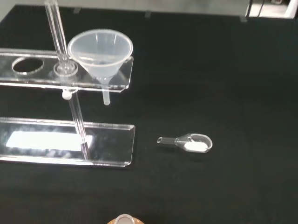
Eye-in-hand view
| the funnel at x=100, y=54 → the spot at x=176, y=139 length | 23.2 cm |
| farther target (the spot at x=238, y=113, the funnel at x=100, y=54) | The spot at x=238, y=113 |
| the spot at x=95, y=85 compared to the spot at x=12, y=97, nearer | The spot at x=95, y=85 |
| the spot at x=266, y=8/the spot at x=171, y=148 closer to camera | The spot at x=171, y=148 |
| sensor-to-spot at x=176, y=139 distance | 55.8 cm |
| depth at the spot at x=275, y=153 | 55.7 cm |
